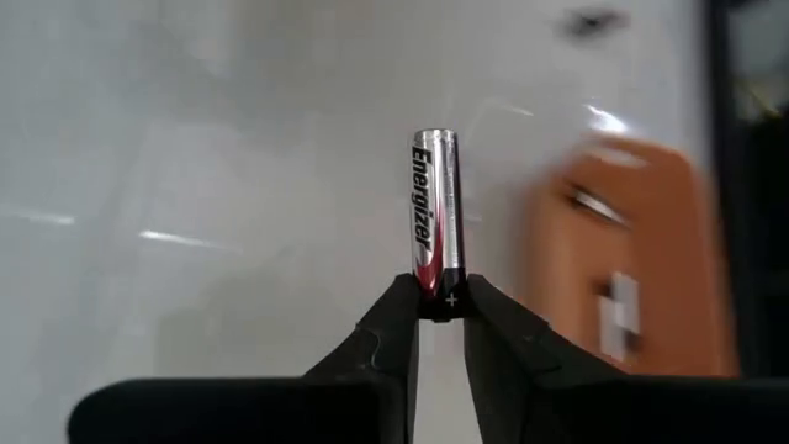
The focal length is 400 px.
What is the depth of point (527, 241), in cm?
25.5
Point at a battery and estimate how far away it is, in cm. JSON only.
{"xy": [437, 210], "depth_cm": 10.2}
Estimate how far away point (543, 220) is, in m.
0.235
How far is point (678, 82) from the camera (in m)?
0.343
